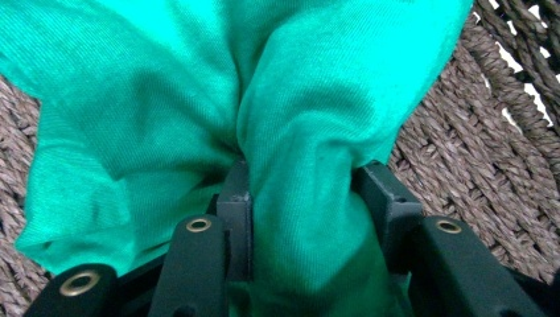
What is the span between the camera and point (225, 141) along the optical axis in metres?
0.093

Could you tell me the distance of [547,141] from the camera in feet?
0.403

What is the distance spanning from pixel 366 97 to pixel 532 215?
0.364 ft

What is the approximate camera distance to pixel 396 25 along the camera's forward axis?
0.069 m

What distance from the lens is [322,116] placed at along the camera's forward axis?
0.071 meters

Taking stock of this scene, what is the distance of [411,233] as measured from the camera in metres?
0.072

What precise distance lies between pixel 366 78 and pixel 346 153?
0.064 feet

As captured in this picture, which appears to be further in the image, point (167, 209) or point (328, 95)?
point (167, 209)

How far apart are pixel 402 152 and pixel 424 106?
22mm

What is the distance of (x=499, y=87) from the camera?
0.408 feet

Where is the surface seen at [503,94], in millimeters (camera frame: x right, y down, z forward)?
(98, -28, 124)

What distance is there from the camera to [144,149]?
87 millimetres

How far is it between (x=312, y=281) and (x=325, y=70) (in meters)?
0.050

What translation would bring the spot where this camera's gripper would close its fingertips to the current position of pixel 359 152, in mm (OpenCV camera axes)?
(12, -9, -34)

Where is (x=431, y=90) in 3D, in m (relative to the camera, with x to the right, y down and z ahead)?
(0.064, -0.029, 0.122)

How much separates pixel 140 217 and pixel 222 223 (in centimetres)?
3.9

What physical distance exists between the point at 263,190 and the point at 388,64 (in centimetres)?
4.5

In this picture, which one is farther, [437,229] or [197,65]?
[197,65]

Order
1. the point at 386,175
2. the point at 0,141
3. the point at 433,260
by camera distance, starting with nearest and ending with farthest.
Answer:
the point at 433,260 < the point at 386,175 < the point at 0,141

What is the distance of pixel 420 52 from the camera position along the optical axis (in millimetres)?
72

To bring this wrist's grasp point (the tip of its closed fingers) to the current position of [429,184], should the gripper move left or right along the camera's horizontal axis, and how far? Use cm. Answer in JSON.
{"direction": "right", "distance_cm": 5.5}

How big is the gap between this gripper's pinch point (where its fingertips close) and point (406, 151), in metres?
0.047

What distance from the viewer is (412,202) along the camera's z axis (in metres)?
0.071

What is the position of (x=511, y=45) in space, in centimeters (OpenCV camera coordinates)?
(9.4, -4.6, 11.6)

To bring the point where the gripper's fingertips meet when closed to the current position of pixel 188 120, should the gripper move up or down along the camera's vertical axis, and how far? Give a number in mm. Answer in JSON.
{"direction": "up", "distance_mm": 19}

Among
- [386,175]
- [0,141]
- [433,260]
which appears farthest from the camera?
[0,141]

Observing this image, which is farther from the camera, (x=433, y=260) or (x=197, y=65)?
(x=197, y=65)
